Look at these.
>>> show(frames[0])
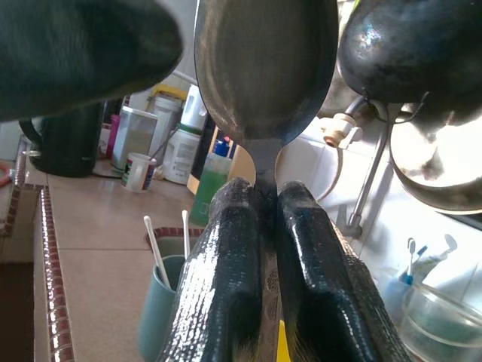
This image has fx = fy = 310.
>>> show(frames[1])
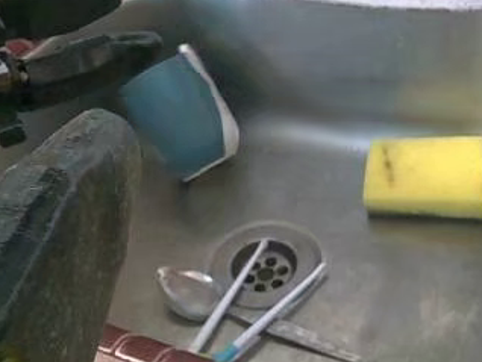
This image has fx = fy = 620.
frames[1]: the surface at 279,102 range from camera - 55.5 cm
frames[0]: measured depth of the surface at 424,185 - 52.2 cm
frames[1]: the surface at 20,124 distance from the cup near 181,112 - 19.4 cm
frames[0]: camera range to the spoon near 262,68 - 10.0 cm
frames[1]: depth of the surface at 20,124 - 28.0 cm
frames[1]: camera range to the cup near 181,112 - 46.4 cm
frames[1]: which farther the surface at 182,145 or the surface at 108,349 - the surface at 182,145
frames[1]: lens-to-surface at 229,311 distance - 44.7 cm
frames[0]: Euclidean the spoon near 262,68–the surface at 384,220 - 62.7 cm
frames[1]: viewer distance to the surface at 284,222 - 50.6 cm
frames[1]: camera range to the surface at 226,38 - 53.2 cm
